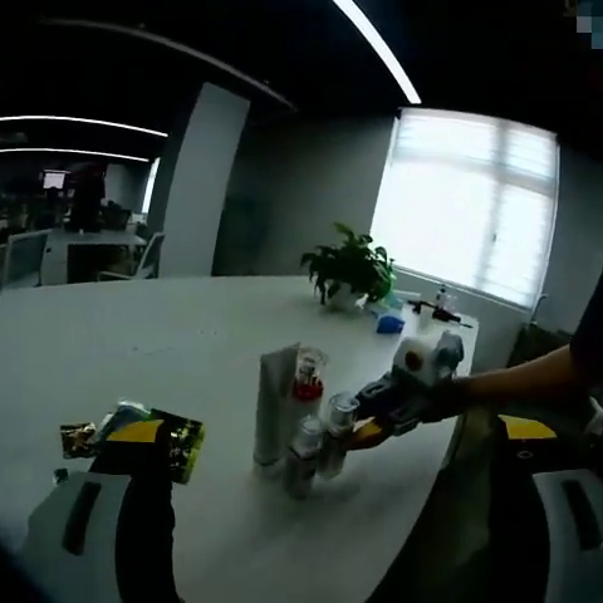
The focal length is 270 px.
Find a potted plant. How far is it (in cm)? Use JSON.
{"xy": [349, 270], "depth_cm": 107.0}
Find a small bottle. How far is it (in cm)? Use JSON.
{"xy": [342, 411], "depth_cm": 25.1}
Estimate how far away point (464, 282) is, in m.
2.239
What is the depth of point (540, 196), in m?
1.724
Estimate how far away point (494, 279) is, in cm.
207.4
